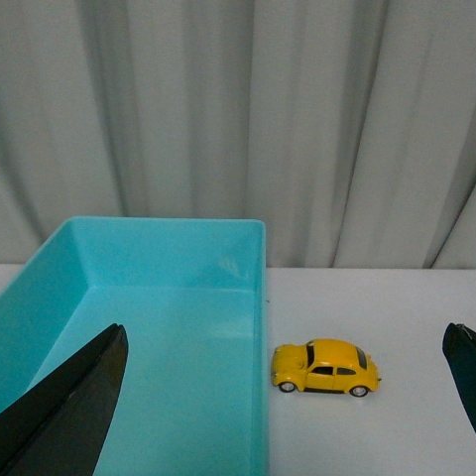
Question: Where does the yellow beetle toy at x=326, y=366 sit laterally compared with the fingertips? Roughly is fine.
Answer: 7 centimeters to the right

Question: How much more forward travel do the fingers need to be level with the yellow beetle toy at x=326, y=366? Roughly is fine.
Answer: 19 centimeters

